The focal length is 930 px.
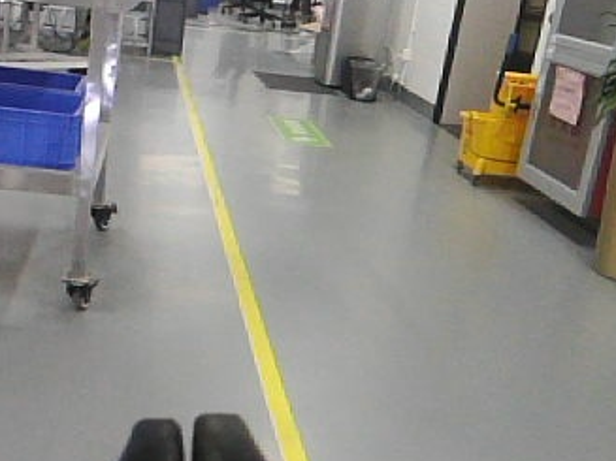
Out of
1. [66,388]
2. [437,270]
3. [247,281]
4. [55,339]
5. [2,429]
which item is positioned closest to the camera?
[2,429]

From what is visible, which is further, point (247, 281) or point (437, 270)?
point (437, 270)

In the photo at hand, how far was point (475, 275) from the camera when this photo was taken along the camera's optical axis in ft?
10.831

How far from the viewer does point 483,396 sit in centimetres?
239.7

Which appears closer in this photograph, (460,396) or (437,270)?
(460,396)

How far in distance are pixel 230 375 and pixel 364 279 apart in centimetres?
91.6

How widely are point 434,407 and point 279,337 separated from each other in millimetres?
461

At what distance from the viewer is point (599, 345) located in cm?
286.6

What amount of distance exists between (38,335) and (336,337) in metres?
0.815

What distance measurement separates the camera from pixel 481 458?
209.3cm

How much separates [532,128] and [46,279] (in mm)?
2517

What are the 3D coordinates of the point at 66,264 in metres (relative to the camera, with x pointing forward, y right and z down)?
(2.754, -0.727, 0.103)

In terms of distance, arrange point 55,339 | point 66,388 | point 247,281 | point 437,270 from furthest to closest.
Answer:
point 437,270 → point 247,281 → point 55,339 → point 66,388

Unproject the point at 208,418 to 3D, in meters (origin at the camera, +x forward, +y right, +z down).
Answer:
(0.120, -0.013, 0.025)

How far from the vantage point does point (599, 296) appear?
3303 mm

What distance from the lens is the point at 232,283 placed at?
2.850 meters

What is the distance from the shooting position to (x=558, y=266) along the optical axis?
355.5cm

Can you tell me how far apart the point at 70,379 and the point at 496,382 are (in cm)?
110.2

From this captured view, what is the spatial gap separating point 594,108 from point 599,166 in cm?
23.5

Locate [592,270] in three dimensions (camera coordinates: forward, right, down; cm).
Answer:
(360.6, 103.8, 14.9)

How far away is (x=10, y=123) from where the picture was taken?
230.1 centimetres

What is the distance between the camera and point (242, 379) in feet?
7.367

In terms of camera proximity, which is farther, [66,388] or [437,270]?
[437,270]
